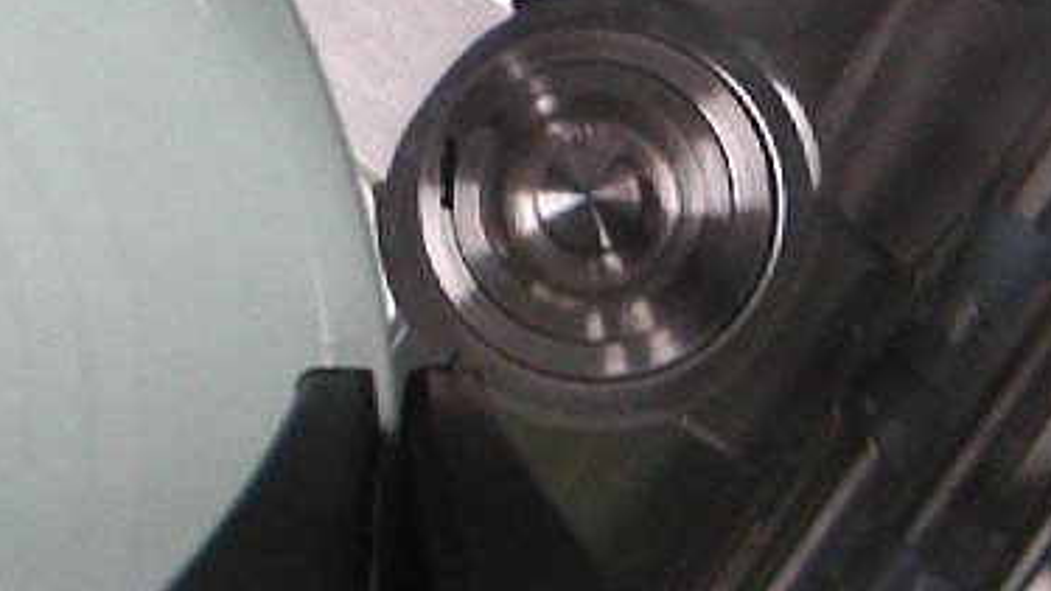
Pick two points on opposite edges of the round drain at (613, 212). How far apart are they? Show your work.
Actual size ≈ 12.2 cm
Edges: (440, 84), (746, 311)
Apparent size = √((746 − 440)² + (311 − 84)²) = 381 px
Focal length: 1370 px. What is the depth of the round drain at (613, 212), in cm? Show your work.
Depth = focal length × actual size ÷ apparent size = 1370 × 12.2 ÷ 381 = 43.9 cm
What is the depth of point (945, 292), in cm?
21.7
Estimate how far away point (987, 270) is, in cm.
21.3
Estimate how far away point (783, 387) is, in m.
0.413
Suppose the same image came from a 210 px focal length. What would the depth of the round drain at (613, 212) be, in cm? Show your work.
Depth = focal length × actual size ÷ apparent size = 210 × 12.2 ÷ 381 = 6.7 cm
